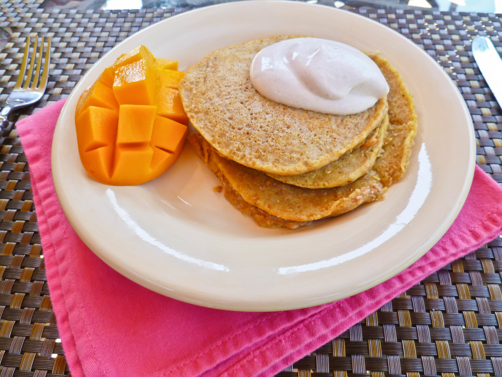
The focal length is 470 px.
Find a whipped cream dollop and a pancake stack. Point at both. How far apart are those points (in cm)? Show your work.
Whipped cream dollop: at (317, 76), depth: about 26.1 cm
Pancake stack: at (293, 143), depth: about 25.7 cm
Difference in the image plane: about 4.0 cm
Depth difference = 26.1 - 25.7 = 0.4 cm
Distance = sqrt(difference in the image plane^2 + depth difference^2) = sqrt(4.0^2 + 0.4^2) = 4.0 cm
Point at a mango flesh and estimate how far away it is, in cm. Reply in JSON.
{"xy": [131, 120], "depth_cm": 25.4}
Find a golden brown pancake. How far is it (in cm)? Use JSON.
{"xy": [319, 201], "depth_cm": 25.7}
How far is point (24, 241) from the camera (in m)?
0.27
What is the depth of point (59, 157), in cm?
25.4
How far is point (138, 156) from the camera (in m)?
0.26
